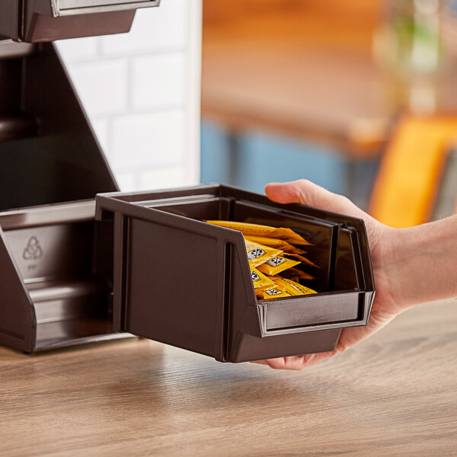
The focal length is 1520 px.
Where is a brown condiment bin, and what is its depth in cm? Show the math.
Location: (216, 273)
Endpoints: (97, 250), (372, 298)
Size in pixels = √((372 − 97)² + (298 − 250)²) = 279 px
Physical size ≈ 25.7 cm
Depth = focal length × physical size / size in pixels = 1520 × 25.7 / 279 = 140.0 cm
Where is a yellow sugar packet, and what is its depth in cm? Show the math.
Location: (263, 231)
Endpoints: (206, 221), (310, 243)
Size in pixels = √((310 − 206)² + (243 − 221)²) = 106 px
Physical size ≈ 10.2 cm
Depth = focal length × physical size / size in pixels = 1520 × 10.2 / 106 = 146.3 cm
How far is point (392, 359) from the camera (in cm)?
154.2
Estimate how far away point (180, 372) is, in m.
1.48
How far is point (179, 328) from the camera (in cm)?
140.1
